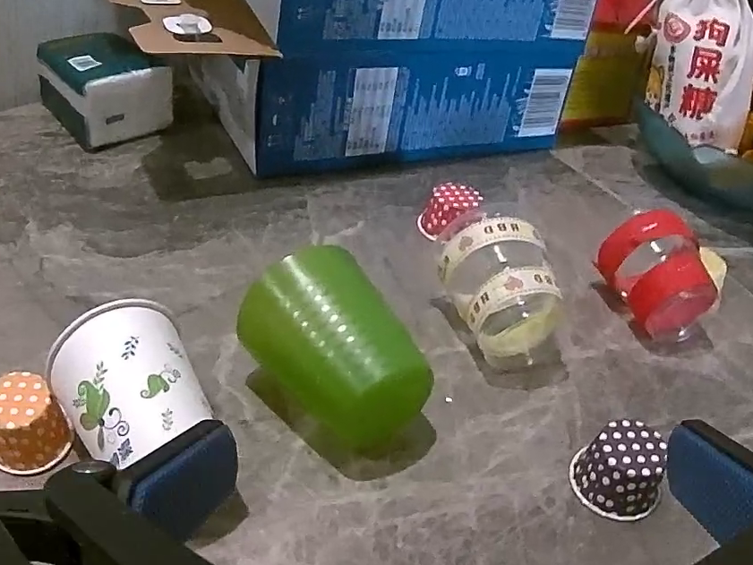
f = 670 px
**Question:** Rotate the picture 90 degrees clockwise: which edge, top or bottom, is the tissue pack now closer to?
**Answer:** top

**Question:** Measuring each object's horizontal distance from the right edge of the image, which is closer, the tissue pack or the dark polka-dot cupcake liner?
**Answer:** the dark polka-dot cupcake liner

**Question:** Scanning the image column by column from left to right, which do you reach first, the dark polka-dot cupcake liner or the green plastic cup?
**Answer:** the green plastic cup

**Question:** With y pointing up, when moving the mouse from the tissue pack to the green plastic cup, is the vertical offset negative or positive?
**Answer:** negative

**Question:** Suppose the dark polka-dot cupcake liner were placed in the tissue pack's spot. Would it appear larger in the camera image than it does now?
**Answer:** no

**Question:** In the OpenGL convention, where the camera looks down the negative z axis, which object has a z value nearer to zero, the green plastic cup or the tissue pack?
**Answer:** the green plastic cup

